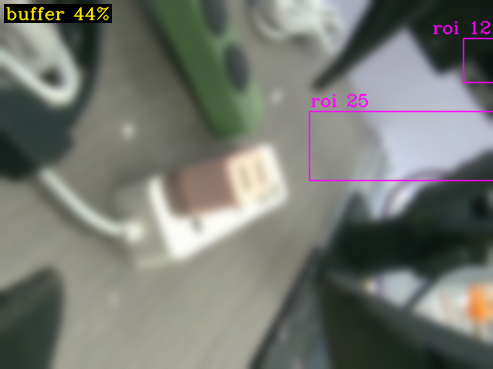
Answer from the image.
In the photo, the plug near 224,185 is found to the right of the gripper.
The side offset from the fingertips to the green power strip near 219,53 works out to eighteen millimetres right.
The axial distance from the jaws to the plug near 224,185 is seventy-seven millimetres.
